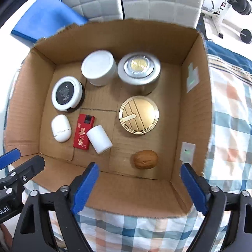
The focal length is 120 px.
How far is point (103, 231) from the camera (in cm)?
21.2
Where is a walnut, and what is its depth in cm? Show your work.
Location: (146, 157)
Edge pixels: (133, 159), (158, 159)
Size in pixels = 158 - 133 = 25 px
True size: about 4.0 cm
Depth = focal length * true size / size in pixels = 120 * 4.0 / 25 = 19.2 cm
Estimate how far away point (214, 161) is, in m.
0.209
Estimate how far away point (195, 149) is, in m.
0.136
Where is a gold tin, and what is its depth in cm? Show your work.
Location: (138, 114)
Edge pixels: (121, 106), (156, 123)
Size in pixels = sqrt((156 - 121)^2 + (123 - 106)^2) = 39 px
True size: about 6.4 cm
Depth = focal length * true size / size in pixels = 120 * 6.4 / 39 = 19.7 cm
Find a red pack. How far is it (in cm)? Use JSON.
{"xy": [83, 132], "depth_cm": 21.4}
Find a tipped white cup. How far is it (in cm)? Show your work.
Location: (99, 139)
Edge pixels: (92, 127), (106, 151)
Size in pixels = sqrt((106 - 92)^2 + (151 - 127)^2) = 28 px
True size: about 4.6 cm
Depth = focal length * true size / size in pixels = 120 * 4.6 / 28 = 19.7 cm
